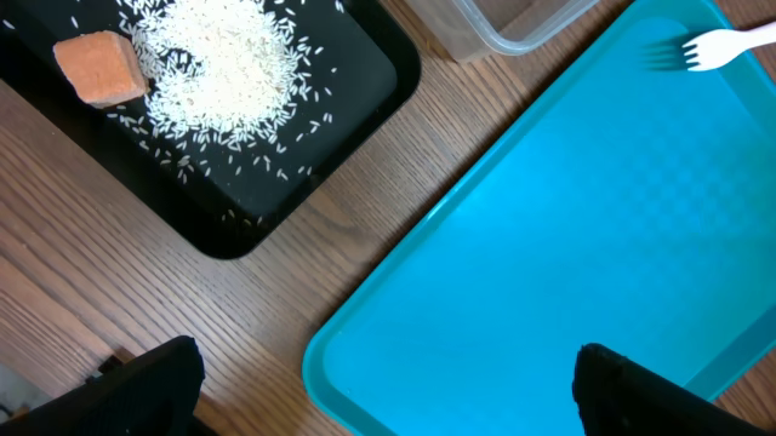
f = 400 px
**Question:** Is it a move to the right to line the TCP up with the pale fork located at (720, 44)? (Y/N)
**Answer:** Y

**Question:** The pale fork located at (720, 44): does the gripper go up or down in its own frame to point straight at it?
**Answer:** up

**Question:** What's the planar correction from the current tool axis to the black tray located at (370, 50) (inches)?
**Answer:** left: 0.5in / up: 2.3in

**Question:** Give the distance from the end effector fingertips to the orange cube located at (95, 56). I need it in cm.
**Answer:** 25.8cm

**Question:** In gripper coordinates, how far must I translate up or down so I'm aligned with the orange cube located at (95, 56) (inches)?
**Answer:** up: 2.3in

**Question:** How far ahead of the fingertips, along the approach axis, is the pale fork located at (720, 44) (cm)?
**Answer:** 22.7cm

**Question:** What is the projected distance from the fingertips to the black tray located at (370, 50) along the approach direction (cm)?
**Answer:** 22.3cm

